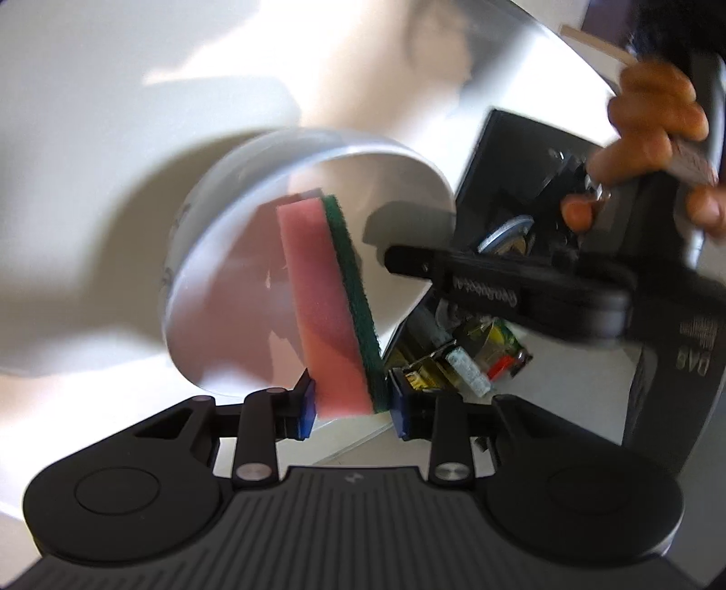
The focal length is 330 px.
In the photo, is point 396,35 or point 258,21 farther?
point 396,35

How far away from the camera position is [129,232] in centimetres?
15.6

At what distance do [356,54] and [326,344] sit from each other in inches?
6.07

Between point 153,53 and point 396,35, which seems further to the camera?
point 396,35

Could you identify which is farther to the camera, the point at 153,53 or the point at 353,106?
the point at 353,106

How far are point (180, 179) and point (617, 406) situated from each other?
106.0 cm

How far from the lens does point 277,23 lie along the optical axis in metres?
0.12

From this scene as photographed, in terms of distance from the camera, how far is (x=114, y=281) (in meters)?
0.17

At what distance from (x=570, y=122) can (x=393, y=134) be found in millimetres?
278

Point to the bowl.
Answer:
(227, 318)

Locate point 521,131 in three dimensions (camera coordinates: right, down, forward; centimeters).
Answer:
(16.3, -15.7, 27.4)

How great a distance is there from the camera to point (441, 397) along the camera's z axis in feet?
0.30

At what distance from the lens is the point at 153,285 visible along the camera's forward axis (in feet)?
0.62

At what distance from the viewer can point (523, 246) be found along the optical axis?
16.97 inches

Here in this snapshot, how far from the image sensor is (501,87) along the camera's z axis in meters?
0.22

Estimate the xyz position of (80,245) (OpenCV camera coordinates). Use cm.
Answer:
(-14.8, -2.6, 13.9)

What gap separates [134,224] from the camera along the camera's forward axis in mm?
155

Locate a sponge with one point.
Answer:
[327,300]
